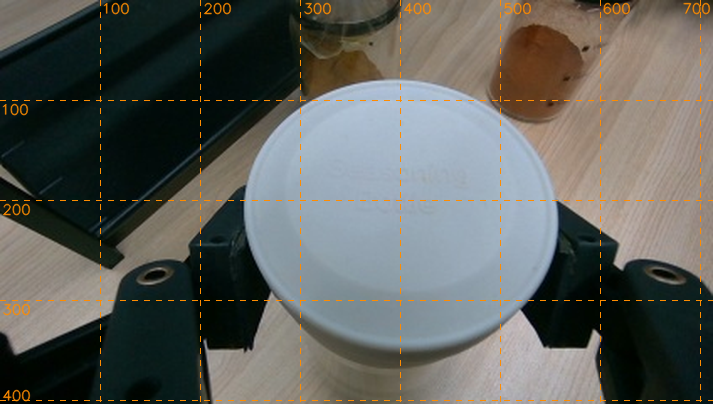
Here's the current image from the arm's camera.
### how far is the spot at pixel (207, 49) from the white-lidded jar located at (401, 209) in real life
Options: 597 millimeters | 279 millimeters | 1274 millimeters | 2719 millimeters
279 millimeters

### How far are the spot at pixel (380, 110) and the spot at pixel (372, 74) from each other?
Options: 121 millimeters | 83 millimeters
121 millimeters

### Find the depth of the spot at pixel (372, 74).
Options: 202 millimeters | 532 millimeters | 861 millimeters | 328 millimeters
202 millimeters

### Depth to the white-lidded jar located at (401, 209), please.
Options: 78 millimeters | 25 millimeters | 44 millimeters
78 millimeters

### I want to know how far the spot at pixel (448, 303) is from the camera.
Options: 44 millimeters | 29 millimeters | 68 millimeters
68 millimeters

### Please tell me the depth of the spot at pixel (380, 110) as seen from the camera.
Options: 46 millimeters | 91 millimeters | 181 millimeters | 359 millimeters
91 millimeters

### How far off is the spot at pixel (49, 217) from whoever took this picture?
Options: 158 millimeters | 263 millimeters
158 millimeters

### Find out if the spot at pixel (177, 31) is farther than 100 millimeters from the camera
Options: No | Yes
Yes

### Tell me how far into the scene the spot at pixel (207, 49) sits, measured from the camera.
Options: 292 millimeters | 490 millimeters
292 millimeters

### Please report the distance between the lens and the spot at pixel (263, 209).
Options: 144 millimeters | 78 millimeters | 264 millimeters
78 millimeters

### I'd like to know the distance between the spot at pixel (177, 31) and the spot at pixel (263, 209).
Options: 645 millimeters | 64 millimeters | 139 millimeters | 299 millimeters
299 millimeters

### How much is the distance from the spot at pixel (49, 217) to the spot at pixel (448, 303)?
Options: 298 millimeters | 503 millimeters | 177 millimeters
177 millimeters

